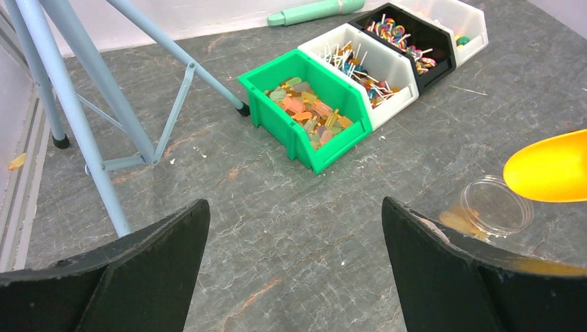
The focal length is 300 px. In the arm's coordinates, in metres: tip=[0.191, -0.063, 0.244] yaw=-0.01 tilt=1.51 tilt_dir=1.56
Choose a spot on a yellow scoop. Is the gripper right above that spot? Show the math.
Yellow scoop: pixel (545, 169)
Where the gripper would land: (293, 304)
Error right in the picture ≈ 0.233 m
Error up in the picture ≈ 0.084 m
Picture right, in the arm's axes = (cos(yaw), sin(yaw)) = (cos(-0.01), sin(-0.01)) = (1.000, -0.010)
Picture up, in the arm's axes = (-sin(yaw), cos(yaw)) = (0.010, 1.000)
Move = error right × picture right + error up × picture up = 0.233 × (1.000, -0.010) + 0.084 × (0.010, 1.000) = (0.234, 0.082) m
New position = tip + move = (0.191, -0.063) + (0.234, 0.082) = (0.425, 0.019) m
Distance to move = √(0.234² + 0.082²) = 0.248 m
Lined up (within 0.02 m)? 0.248 ≥ 0.02, so no
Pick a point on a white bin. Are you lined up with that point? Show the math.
White bin: pixel (387, 66)
Where the gripper would land: (293, 304)
Error right in the picture ≈ 0.160 m
Error up in the picture ≈ 0.365 m
Picture right, in the arm's axes = (cos(yaw), sin(yaw)) = (cos(-0.01), sin(-0.01)) = (1.000, -0.010)
Picture up, in the arm's axes = (-sin(yaw), cos(yaw)) = (0.010, 1.000)
Move = error right × picture right + error up × picture up = 0.160 × (1.000, -0.010) + 0.365 × (0.010, 1.000) = (0.164, 0.363) m
New position = tip + move = (0.191, -0.063) + (0.164, 0.363) = (0.355, 0.300) m
Distance to move = √(0.164² + 0.363²) = 0.398 m
Lined up (within 0.02 m)? 0.398 ≥ 0.02, so no
